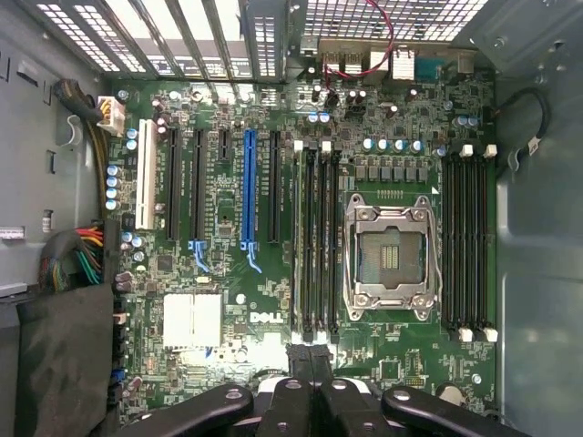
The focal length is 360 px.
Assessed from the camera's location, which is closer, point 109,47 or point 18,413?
point 18,413

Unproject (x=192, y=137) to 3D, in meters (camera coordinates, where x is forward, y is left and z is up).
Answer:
(0.297, 0.081, 0.071)

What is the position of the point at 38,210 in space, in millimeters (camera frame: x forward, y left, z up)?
(223, 158, 8)

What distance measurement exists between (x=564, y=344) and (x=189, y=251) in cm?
27.4

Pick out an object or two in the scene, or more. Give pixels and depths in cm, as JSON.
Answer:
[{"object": "slot bank", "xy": [316, 247], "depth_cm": 29.5}, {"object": "CPU socket", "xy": [393, 254], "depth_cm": 29.6}, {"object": "mobo", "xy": [410, 350], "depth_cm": 29.6}]

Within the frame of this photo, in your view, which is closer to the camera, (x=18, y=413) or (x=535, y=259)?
(x=18, y=413)

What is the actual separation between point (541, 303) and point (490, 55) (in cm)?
18.1

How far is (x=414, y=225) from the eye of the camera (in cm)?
29.3

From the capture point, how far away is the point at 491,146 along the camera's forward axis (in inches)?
11.31

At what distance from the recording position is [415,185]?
0.990 feet

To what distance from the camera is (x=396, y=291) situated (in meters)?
0.292

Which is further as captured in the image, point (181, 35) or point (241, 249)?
point (241, 249)

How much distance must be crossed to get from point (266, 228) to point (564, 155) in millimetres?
217

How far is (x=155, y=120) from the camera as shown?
296 millimetres

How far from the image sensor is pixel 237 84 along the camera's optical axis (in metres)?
0.300

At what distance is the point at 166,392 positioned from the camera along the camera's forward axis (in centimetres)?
28.8

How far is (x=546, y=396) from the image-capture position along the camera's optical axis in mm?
246

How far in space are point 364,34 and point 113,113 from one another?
0.651 ft
